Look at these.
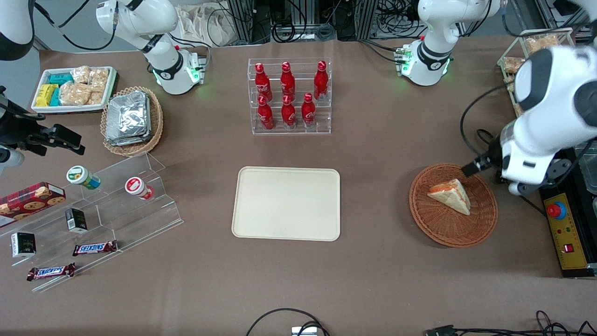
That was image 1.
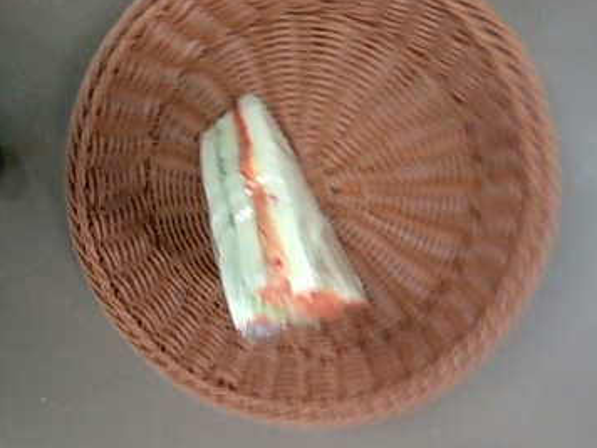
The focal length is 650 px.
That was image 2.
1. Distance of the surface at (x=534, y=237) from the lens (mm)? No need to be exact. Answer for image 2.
376
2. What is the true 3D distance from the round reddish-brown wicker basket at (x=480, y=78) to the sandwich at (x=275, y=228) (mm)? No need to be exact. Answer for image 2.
150
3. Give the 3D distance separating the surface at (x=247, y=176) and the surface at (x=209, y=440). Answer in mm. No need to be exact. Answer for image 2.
224
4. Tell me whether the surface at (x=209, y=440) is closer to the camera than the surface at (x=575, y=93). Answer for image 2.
no
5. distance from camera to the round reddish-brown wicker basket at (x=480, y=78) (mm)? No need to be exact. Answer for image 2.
383
